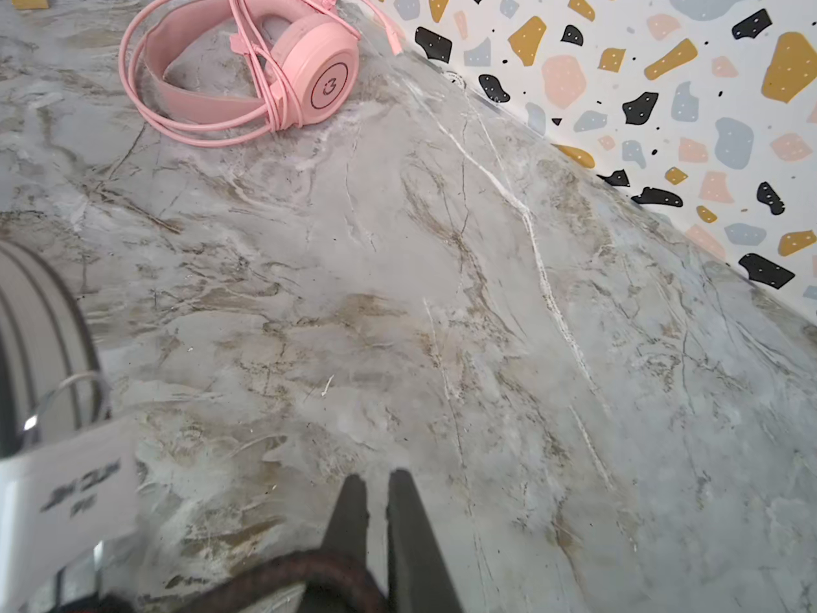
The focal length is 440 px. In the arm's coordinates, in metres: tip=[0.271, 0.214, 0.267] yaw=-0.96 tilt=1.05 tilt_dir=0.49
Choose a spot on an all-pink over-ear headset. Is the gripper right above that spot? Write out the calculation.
All-pink over-ear headset: at (304, 85)
Spot straight below the gripper: (298, 530)
Offset right in the picture: about -0.031 m
Offset up in the picture: about 0.329 m
Picture right, in the arm's axes = (cos(yaw), sin(yaw)) = (cos(-0.96), sin(-0.96)) = (0.574, -0.819)
Picture up, in the arm's axes = (-sin(yaw), cos(yaw)) = (0.819, 0.574)
Move = offset right * picture right + offset up * picture up = -0.031 * (0.574, -0.819) + 0.329 * (0.819, 0.574) = (0.252, 0.214) m
Target = tip + move = (0.271, 0.214) + (0.252, 0.214) = (0.523, 0.428) m
Length of the move = sqrt(0.252^2 + 0.214^2) = 0.331 m
Lined up (within 0.02 m)? 0.331 >= 0.02, so no
